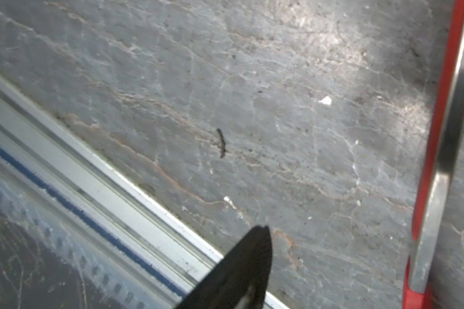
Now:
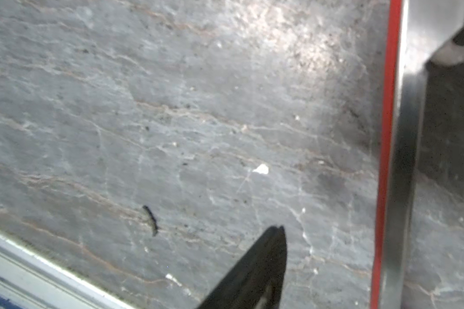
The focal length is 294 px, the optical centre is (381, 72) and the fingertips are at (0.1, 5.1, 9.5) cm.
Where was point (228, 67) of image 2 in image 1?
[312, 4]
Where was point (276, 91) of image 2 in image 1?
[350, 28]
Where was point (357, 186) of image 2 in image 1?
[408, 121]
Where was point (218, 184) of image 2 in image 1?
[285, 112]
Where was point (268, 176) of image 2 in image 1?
[331, 107]
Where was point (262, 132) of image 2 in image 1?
[332, 65]
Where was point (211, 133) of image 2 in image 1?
[287, 64]
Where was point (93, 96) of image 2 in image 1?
[193, 25]
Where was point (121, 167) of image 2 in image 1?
[204, 91]
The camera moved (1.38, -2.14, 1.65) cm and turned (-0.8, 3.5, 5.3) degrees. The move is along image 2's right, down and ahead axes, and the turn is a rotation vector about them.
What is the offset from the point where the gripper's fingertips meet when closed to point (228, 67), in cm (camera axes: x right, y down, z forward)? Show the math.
In image 1: (312, 4)
Lens distortion: small, but non-square pixels can throw off triangulation
Depth ≈ 9.5 cm
Right of the camera = (x - centre x) × depth / focal length = (228 - 381) × 9.5 / 294 = -4.9 cm
Down from the camera = (y - centre y) × depth / focal length = (67 - 72) × 9.5 / 294 = -0.2 cm
From the fingertips = (right, down, depth) - fingertips = (-4.9, -0.2, 9.5) - (0.1, 5.1, 9.5) = (-5.0, -5.3, 0.0) cm
Is that point where the fingertips would close? no
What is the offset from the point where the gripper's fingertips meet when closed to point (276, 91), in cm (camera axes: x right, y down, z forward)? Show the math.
In image 1: (350, 28)
Lens distortion: small
With the camera's turn undone = (350, 28) rotated by (0.8, -3.5, -5.3) degrees = (327, 27)
Disparity in y = 27 - 91 = -64 px
Pixels from centre = 27 - 72 = -45 px
Depth = (focal length × move down - pixels from centre × move ahead) / disparity = (294 × (-2.14) - (-45) × 1.65) / (-64) = (-629.16 - (-74.25)) / (-64) = -554.91 / (-64) = 8.7 cm
Right of the camera = (x - centre x) × depth / focal length = (276 - 381) × 8.7 / 294 = -3.1 cm
Down from the camera = (y - centre y) × depth / focal length = (91 - 72) × 8.7 / 294 = 0.6 cm
From the fingertips = (right, down, depth) - fingertips = (-3.1, 0.6, 8.7) - (0.1, 5.1, 9.5) = (-3.2, -4.5, -0.8) cm
Is that point where the fingertips would close? no
